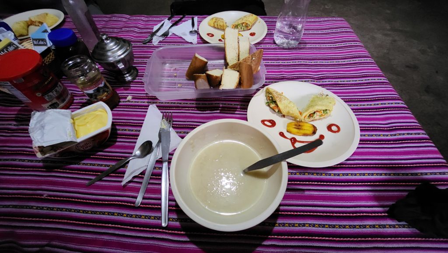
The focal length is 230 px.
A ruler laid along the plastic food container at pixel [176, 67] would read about 29.0 centimetres.
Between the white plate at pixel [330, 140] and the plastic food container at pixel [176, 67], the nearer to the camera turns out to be the white plate.
